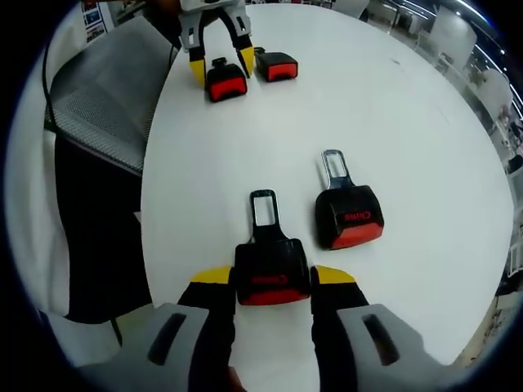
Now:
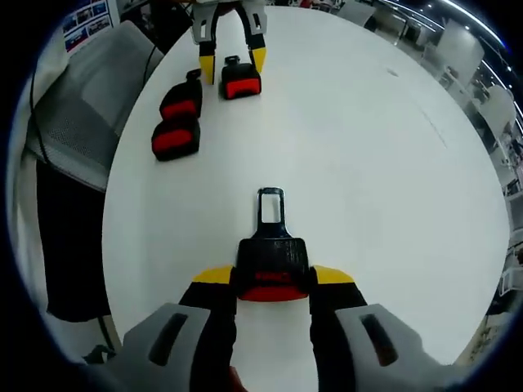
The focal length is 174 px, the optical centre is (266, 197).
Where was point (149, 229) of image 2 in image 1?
[209, 196]
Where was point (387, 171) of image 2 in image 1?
[405, 142]
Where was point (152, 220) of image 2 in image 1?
[212, 186]
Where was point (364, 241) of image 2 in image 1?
[401, 193]
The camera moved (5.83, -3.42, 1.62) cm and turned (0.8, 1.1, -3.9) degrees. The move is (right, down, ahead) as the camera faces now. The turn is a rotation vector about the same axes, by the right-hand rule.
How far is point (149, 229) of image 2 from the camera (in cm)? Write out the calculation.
Same point in image 1: (209, 196)
Lens distortion: too large to triangulate
Depth by eye ≈ 13.9 cm
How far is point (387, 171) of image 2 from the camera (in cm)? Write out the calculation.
Same point in image 1: (405, 142)
Lens distortion: too large to triangulate
Depth by eye ≈ 17.7 cm
